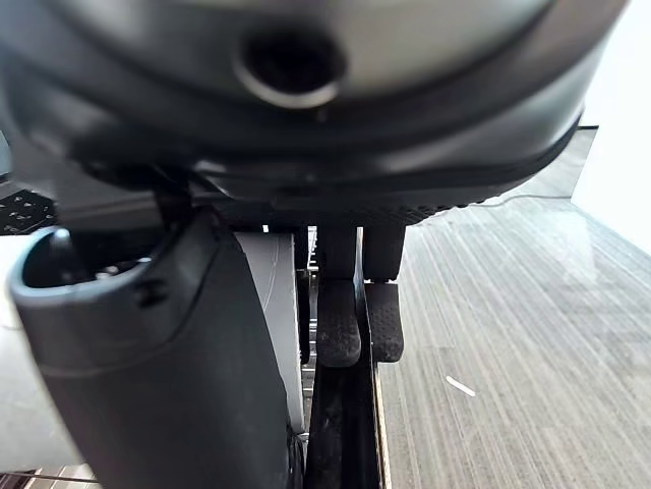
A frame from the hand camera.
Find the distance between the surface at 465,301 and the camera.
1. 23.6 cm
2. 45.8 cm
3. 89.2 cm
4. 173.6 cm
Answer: 3.
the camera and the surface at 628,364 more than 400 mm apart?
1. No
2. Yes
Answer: 2.
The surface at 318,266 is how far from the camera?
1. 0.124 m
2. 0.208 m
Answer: 1.
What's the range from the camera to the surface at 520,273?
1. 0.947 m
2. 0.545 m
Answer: 1.
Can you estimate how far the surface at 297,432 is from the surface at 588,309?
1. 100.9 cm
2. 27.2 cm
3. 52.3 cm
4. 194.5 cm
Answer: 1.
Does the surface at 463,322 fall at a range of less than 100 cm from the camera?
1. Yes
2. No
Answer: 1.
